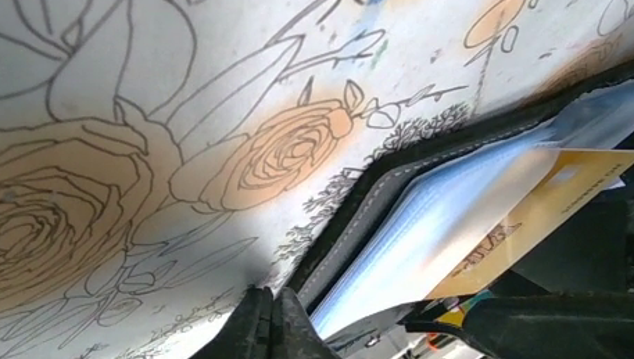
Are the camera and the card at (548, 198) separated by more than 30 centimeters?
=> no
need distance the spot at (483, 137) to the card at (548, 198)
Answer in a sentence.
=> The actual distance between the spot at (483, 137) and the card at (548, 198) is close to 6.0 centimeters.
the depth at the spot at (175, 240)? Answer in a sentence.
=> The spot at (175, 240) is at a depth of 9.6 centimeters.
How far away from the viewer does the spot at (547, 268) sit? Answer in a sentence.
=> From the lens, the spot at (547, 268) is about 23.7 centimeters away.
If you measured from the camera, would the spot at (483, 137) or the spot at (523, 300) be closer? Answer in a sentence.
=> When the spot at (483, 137) and the spot at (523, 300) are compared by distance to the camera, the closer is the spot at (483, 137).
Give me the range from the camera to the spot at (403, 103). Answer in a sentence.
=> The distance between the lens and the spot at (403, 103) is 10.7 centimeters.
